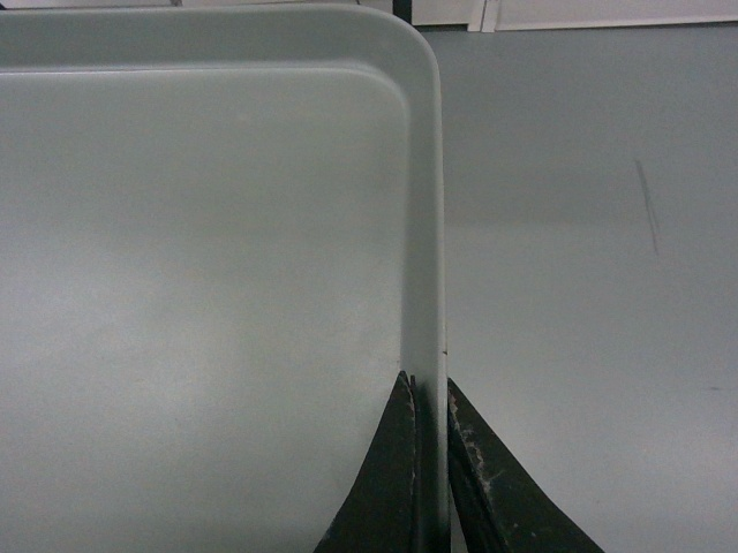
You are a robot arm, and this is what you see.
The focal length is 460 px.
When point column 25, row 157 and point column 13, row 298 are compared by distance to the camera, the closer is point column 13, row 298.
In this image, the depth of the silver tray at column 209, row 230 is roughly 12.6 centimetres.
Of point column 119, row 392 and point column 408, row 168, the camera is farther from point column 408, row 168.
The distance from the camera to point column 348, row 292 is 11.7 centimetres.
